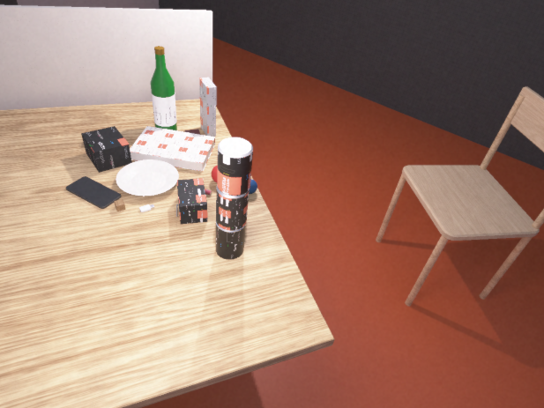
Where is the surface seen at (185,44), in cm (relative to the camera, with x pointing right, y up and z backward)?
(-33.5, 62.0, -152.7)

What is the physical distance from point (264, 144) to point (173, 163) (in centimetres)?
132.6

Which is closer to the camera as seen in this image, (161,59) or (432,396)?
(161,59)

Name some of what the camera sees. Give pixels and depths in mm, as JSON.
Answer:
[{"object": "plate", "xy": [147, 177], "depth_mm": 1223}, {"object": "bottle", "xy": [163, 93], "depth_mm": 1305}, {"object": "can", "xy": [231, 211], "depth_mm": 892}, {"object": "box", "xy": [207, 107], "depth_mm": 1354}]

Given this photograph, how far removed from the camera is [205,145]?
52.58 inches

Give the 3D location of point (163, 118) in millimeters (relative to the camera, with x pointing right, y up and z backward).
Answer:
(-374, 296, -1364)

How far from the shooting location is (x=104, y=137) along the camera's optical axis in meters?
1.23

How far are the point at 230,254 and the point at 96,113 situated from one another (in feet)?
2.84

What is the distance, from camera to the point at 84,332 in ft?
2.73

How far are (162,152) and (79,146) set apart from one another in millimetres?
280

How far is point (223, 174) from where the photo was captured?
83.1 centimetres

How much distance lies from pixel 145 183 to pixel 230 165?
493 mm

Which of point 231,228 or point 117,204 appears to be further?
point 117,204

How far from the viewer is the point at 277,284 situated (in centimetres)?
97.0

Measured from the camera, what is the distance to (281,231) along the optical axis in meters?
1.96

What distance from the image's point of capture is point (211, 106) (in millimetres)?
1358

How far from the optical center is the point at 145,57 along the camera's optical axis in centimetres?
151.0

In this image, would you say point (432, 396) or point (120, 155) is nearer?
point (120, 155)
